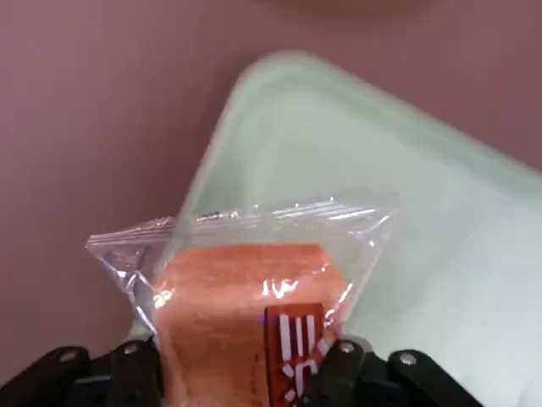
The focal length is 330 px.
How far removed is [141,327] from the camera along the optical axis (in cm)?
21.1

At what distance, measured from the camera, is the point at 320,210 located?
0.202 meters

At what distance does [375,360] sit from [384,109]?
137mm

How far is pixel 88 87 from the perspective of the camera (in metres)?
0.189

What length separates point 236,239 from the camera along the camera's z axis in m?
0.205

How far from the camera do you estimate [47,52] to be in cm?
18.6

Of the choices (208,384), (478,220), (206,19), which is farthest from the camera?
(478,220)

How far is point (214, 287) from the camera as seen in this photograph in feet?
0.397

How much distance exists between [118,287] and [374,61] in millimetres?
209

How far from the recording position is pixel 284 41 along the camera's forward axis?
186mm

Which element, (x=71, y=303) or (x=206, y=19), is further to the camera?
(x=71, y=303)

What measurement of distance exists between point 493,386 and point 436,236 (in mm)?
121

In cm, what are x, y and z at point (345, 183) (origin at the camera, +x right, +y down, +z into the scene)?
(4.4, -1.5, 19.7)

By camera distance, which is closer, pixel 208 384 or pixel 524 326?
pixel 208 384

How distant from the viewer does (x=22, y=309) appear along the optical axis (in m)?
0.214

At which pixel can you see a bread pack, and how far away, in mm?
(249, 292), 122 mm

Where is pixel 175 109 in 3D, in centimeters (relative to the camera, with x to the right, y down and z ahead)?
(-5.7, -5.8, 19.2)

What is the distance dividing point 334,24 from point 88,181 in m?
0.172
